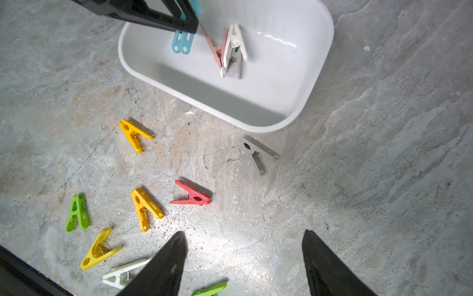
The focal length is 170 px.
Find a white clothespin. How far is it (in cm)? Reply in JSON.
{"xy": [235, 49], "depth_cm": 25.1}
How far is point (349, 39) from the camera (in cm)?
24.7
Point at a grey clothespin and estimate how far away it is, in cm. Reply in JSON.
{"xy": [252, 149], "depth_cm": 22.6}
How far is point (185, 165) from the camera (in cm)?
24.2
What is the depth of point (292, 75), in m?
0.24
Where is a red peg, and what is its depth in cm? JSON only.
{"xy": [197, 198], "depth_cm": 22.6}
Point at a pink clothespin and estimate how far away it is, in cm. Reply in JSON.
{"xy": [217, 50], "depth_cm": 25.3}
